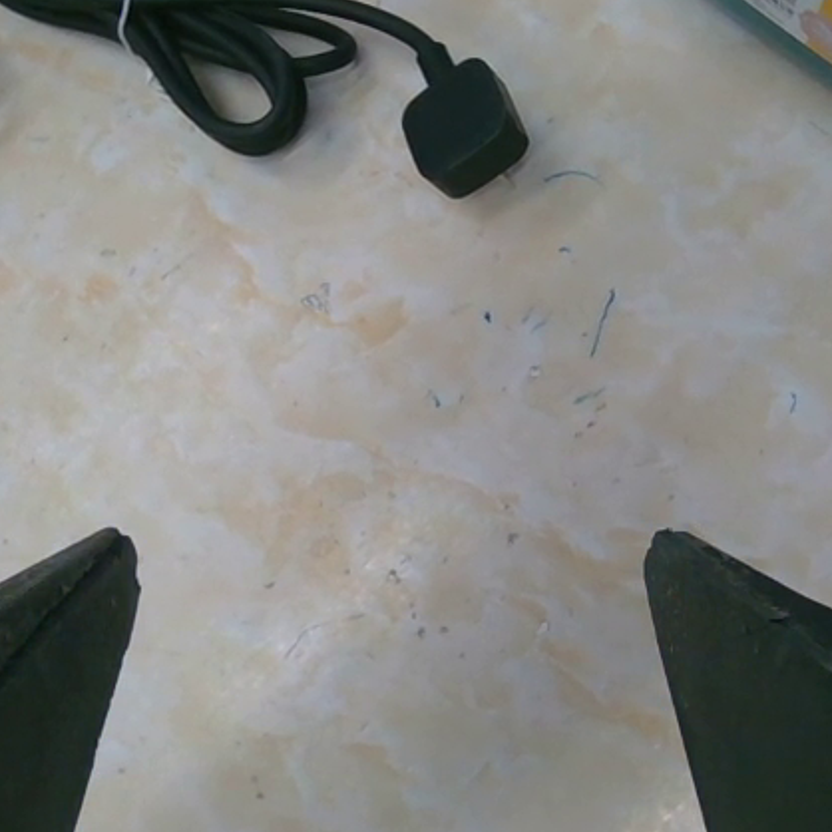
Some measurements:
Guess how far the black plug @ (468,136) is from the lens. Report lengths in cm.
27 centimetres
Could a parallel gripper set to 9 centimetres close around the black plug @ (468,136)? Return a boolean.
True
